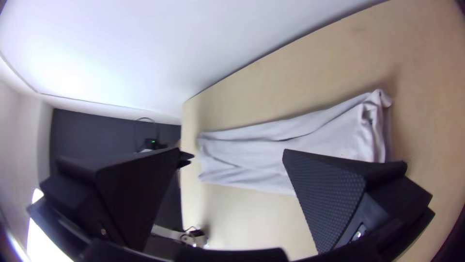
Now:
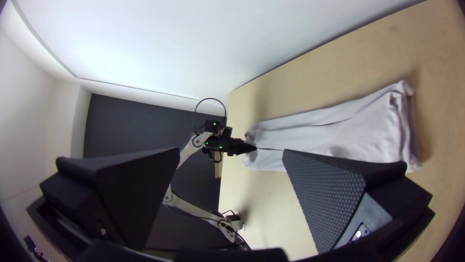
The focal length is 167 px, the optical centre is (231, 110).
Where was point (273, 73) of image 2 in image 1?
[223, 82]
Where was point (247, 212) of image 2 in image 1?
[209, 227]
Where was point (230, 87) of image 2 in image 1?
[183, 97]
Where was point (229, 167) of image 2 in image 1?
[186, 181]
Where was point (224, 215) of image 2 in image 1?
[187, 231]
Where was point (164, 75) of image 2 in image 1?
[116, 88]
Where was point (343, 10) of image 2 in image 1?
[298, 12]
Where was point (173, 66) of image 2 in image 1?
[123, 78]
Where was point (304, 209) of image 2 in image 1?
on the gripper
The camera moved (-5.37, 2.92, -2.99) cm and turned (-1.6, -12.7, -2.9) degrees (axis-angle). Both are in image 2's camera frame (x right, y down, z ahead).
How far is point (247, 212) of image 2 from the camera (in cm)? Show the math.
Same point in image 1: (209, 227)
Lens distortion: too large to triangulate
Estimated depth ≈ 60.9 cm
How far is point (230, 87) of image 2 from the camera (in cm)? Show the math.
Same point in image 1: (183, 97)
Lens distortion: small
Corrected for the turn = (183, 97) rotated by (1.6, 12.7, 2.9) degrees = (222, 91)
Parallax in x = 222 − 230 = -8 px, too small to triangulate
Estimated depth ≈ 93.2 cm
